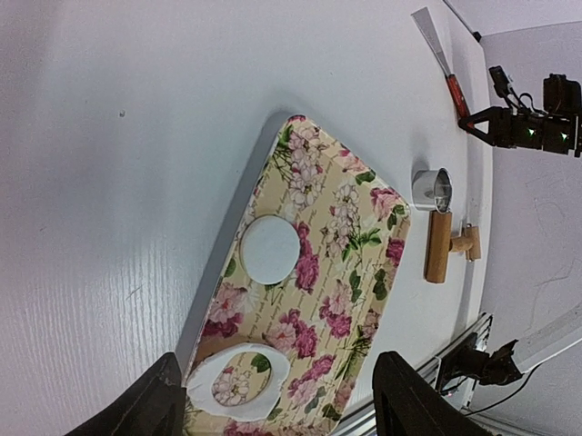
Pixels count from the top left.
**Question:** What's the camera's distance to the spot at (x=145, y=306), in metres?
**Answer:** The estimated depth of the spot at (x=145, y=306) from the camera is 0.192 m.

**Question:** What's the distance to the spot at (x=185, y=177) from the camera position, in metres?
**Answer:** From the lens, the spot at (x=185, y=177) is about 0.206 m away.

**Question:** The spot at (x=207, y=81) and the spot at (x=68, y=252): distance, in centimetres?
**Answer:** The Euclidean distance from the spot at (x=207, y=81) to the spot at (x=68, y=252) measures 15.2 cm.

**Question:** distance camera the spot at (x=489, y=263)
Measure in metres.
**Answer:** In camera coordinates, the spot at (x=489, y=263) has a depth of 0.656 m.

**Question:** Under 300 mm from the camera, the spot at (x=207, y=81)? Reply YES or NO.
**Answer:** YES.

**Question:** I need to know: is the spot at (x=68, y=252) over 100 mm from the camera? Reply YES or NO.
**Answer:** YES.

